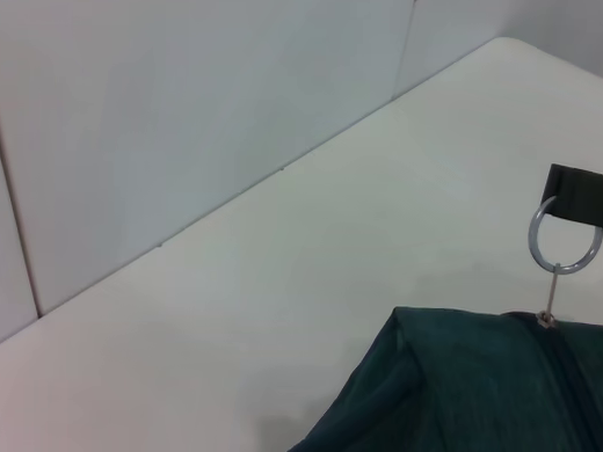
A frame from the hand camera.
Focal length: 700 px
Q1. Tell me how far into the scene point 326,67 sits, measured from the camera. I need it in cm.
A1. ~55.2cm

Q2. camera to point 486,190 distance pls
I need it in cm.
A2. ~60.5cm

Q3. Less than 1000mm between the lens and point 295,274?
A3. yes

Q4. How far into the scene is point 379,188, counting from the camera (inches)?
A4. ~23.2in

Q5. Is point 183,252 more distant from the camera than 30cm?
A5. yes

